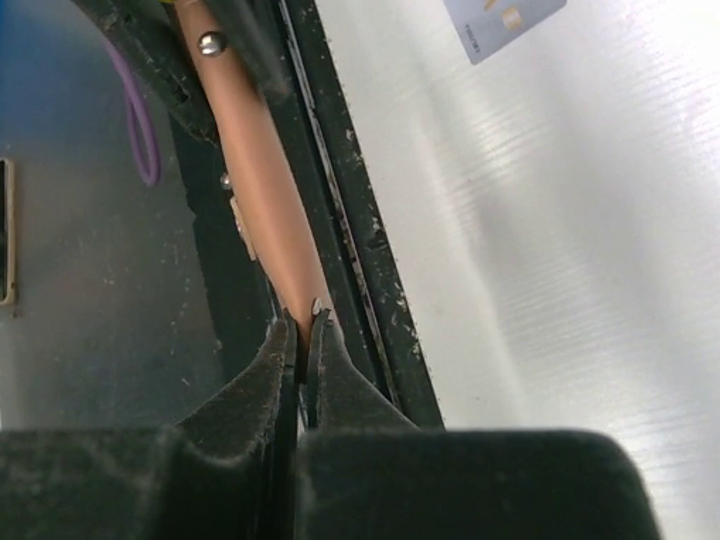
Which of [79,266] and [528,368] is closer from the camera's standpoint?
[528,368]

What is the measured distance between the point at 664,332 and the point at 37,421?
0.573m

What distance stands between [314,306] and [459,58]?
0.215m

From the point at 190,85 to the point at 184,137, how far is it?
319 millimetres

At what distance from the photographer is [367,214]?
13.44 inches

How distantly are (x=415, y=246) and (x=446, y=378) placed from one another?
0.073m

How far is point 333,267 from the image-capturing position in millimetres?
346

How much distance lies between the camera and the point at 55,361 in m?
0.539

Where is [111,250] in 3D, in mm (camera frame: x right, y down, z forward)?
(-225, -17, 489)

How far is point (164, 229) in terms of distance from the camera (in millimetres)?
443

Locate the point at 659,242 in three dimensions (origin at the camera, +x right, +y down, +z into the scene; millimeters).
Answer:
(129, -12, 244)

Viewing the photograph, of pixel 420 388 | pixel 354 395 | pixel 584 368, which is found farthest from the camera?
pixel 420 388

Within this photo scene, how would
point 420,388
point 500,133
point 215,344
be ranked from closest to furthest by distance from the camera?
1. point 500,133
2. point 420,388
3. point 215,344

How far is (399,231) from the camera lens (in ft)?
1.043

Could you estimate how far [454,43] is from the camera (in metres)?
0.302

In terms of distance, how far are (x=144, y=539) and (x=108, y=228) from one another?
1.680ft

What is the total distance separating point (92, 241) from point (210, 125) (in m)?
0.424

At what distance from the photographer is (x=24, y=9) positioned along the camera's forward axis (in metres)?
0.617

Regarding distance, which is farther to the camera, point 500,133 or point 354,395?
point 500,133

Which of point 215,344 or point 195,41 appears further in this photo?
point 215,344

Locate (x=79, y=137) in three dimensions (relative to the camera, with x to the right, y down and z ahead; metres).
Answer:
(-0.277, -0.131, 0.529)

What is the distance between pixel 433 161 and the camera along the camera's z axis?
1.009 feet

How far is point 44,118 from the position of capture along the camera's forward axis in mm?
576
